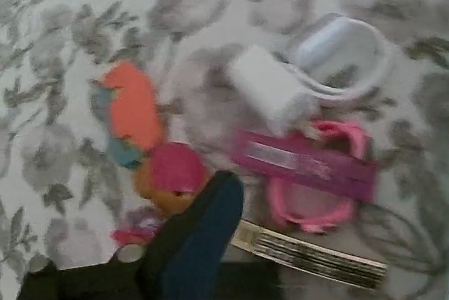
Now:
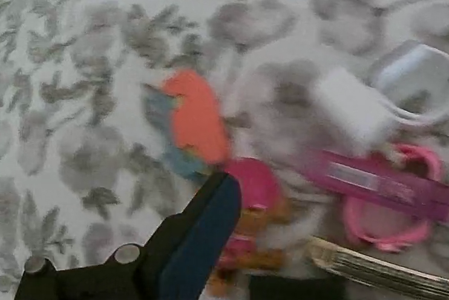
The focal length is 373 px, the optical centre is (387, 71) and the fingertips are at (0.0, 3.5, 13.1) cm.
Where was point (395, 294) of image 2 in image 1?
[325, 279]
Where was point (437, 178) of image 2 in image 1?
[359, 154]
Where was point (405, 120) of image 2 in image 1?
[324, 96]
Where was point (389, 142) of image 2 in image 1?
[308, 119]
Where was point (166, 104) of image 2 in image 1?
[107, 97]
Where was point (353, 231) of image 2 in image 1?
[279, 213]
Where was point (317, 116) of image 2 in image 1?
[240, 97]
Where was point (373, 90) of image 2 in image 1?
[291, 67]
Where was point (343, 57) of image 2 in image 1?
[271, 38]
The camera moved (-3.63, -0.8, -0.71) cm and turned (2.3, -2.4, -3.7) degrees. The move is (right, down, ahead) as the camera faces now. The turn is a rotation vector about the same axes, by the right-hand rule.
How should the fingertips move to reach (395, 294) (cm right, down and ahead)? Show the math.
Same point in image 1: (325, 279)
Lens distortion: too large to triangulate
Depth ≈ 17.8 cm
Right of the camera ≈ 0.4 cm
Down from the camera ≈ 12.2 cm
From the fingertips = (right, down, depth) − fingertips = (0.4, 12.2, 17.8) − (0.0, 3.5, 13.1) = (0.4, 8.7, 4.7) cm
Between the fingers? no
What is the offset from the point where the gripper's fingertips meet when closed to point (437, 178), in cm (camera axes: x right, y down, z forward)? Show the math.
Same point in image 1: (359, 154)
Lens distortion: small
Corrected for the turn = (359, 154) rotated by (-2.3, 2.4, 3.7) degrees = (369, 168)
Shift in x = 369 − 437 = -68 px
Pixels from centre = 369 − 387 = -18 px
Depth = (focal length × move right − pixels from centre × move ahead) / shift = (373 × (-3.63) − (-18) × (-0.71)) / (-68) = (-1353.99 − 12.78) / (-68) = -1366.77 / (-68) = 20.1 cm
Right of the camera ≈ 2.8 cm
Down from the camera ≈ 5.9 cm
From the fingertips = (right, down, depth) − fingertips = (2.8, 5.9, 20.1) − (0.0, 3.5, 13.1) = (2.8, 2.4, 7.0) cm
Between the fingers? no
